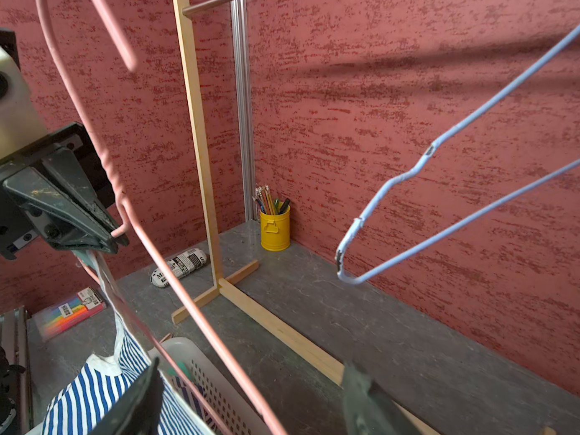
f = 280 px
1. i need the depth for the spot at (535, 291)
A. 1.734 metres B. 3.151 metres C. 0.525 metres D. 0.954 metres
C
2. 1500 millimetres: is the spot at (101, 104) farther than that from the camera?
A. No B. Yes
A
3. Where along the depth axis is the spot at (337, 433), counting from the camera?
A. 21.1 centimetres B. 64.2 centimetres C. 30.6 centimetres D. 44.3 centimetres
D
